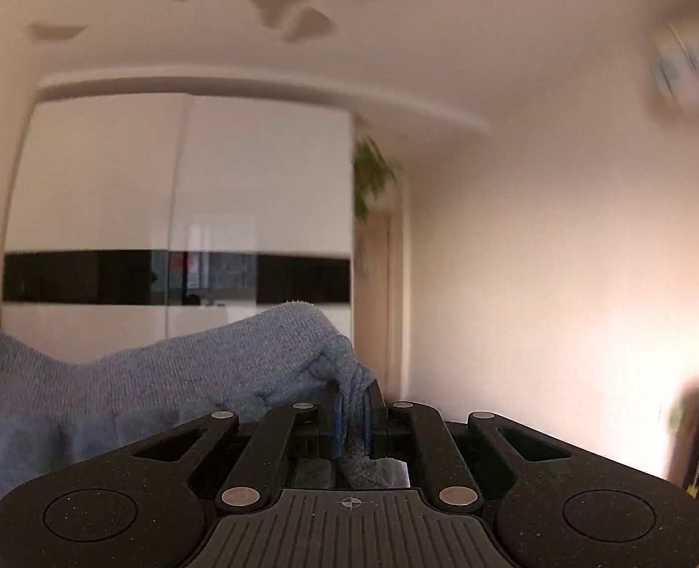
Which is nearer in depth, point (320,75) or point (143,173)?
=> point (143,173)
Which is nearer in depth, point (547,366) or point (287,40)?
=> point (287,40)
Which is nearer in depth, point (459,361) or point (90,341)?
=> point (90,341)
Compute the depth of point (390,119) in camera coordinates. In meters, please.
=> approximately 2.5 metres
